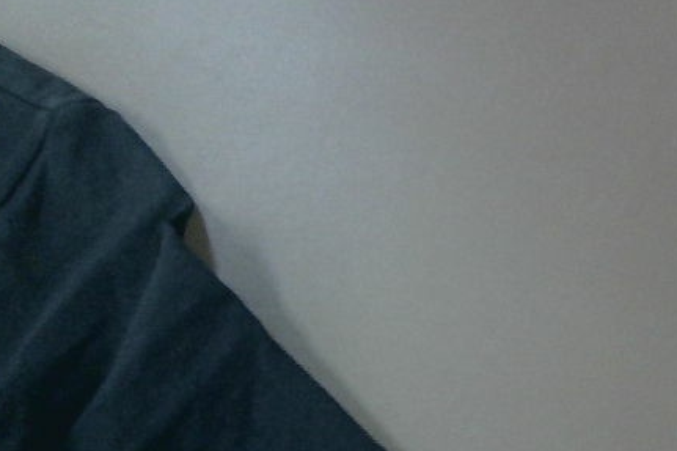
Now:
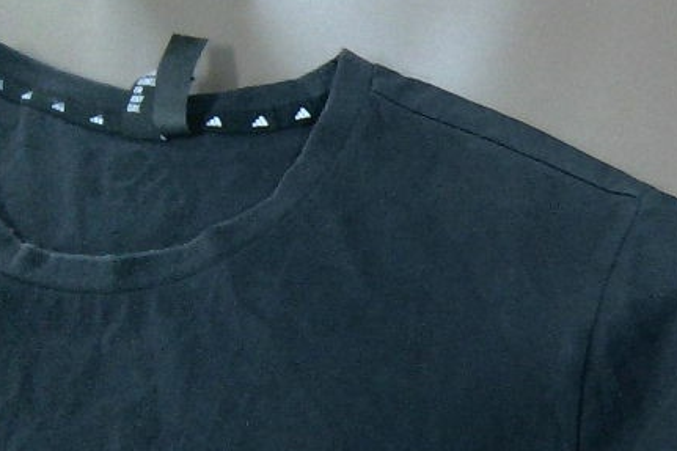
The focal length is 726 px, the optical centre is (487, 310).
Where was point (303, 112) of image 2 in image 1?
out of view
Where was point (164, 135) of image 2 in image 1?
out of view
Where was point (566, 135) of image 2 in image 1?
[35, 52]
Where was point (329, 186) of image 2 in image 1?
out of view
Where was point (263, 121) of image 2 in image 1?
out of view
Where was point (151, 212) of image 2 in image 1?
out of view
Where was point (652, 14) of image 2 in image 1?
out of view
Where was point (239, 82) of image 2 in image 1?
out of view
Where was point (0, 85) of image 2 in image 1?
out of view
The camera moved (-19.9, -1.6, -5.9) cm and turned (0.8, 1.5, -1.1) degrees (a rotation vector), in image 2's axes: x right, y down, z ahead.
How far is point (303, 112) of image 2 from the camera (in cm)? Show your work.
Same point in image 1: out of view, so can't triangulate
Estimated depth ≈ 32.8 cm
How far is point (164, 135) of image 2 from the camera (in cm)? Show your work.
Same point in image 1: out of view, so can't triangulate
Estimated depth ≈ 32.7 cm
